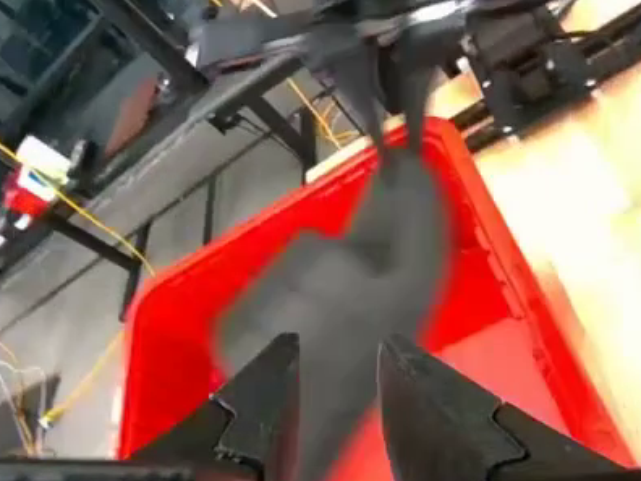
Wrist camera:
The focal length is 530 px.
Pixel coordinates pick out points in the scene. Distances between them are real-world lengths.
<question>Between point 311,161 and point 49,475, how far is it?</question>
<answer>8.5 feet</answer>
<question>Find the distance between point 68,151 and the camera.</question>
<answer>7.6 feet</answer>
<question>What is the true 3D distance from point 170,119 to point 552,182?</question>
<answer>5.0 feet</answer>
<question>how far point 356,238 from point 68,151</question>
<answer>7.9 feet</answer>
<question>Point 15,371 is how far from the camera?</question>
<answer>11.8 feet</answer>
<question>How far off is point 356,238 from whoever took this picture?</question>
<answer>0.9 feet</answer>
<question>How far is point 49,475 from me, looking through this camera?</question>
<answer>0.1 feet</answer>
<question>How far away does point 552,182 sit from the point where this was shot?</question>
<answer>2.2 feet</answer>
